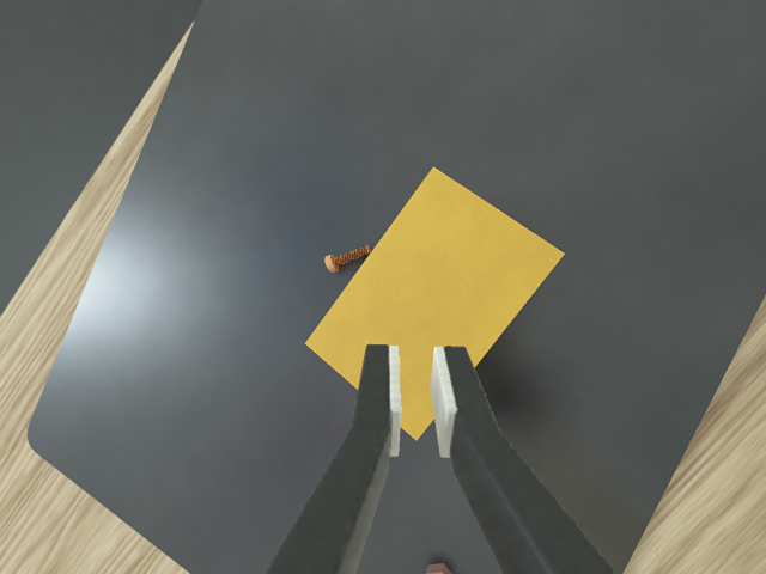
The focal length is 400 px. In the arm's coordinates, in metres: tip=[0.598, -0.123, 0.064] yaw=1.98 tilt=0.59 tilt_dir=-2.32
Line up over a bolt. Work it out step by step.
Bolt: pixel (345, 258)
Where the gripper would land: (433, 351)
Gap right in the image ≈ -0.053 m
Gap up in the image ≈ 0.041 m
Image right, in the arm's axes = (cos(yaw), sin(yaw)) = (cos(1.98), sin(1.98)) = (-0.398, 0.917)
Image up, in the arm's axes = (-sin(yaw), cos(yaw)) = (-0.917, -0.398)
Move = gap right × image right + gap up × image up = -0.053 × (-0.398, 0.917) + 0.041 × (-0.917, -0.398) = (-0.017, -0.065) m
Goal = tip + move = (0.598, -0.123) + (-0.017, -0.065) = (0.581, -0.188) m
Distance to move = √((-0.017)² + (-0.065)²) = 0.067 m
Lined up before the move (within 0.02 m)? 0.067 ≥ 0.02, so no
